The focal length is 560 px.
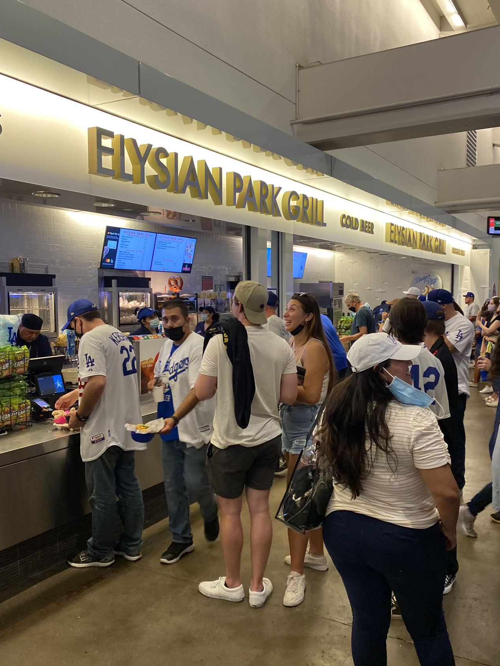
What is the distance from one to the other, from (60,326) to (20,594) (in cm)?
352

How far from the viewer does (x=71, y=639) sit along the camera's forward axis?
2691mm

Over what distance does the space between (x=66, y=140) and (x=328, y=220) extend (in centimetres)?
403

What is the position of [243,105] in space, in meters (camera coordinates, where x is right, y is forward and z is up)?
(-0.07, 5.70, 2.33)

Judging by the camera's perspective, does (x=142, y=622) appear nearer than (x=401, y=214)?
Yes

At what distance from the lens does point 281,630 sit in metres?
2.74

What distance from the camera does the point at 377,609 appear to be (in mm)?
1878

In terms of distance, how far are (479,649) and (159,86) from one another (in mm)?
3741

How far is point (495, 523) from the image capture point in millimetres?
4076

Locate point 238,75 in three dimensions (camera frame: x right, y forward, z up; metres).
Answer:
(-0.12, 5.58, 2.58)

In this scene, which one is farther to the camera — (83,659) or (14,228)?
(14,228)

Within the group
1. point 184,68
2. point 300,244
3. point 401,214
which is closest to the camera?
point 184,68

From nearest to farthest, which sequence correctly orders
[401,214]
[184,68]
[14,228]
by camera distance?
[184,68], [14,228], [401,214]

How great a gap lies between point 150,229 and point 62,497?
149 inches

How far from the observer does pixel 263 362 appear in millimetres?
2816

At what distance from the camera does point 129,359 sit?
345 cm

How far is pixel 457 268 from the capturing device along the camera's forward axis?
15.9 meters

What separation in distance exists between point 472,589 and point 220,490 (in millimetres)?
1605

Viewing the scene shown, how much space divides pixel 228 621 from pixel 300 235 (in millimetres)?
4946

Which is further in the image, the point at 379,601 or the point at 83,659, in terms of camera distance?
the point at 83,659

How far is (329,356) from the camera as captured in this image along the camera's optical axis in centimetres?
325

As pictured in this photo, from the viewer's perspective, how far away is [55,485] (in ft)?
10.9

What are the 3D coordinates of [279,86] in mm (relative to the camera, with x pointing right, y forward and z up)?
(340, 6348, 2800)
